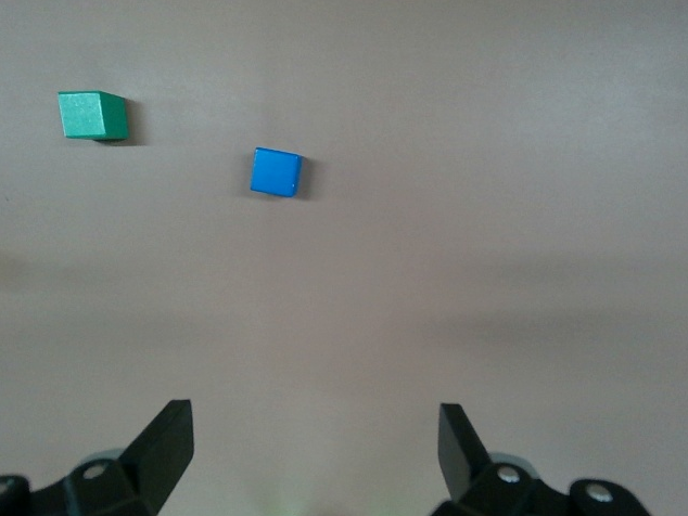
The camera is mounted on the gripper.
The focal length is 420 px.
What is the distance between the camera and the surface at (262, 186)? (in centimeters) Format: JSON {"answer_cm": 48.0}
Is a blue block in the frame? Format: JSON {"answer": true}
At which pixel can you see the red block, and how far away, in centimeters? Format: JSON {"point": null, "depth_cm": null}
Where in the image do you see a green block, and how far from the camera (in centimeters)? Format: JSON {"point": [94, 114], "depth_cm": 46.6}
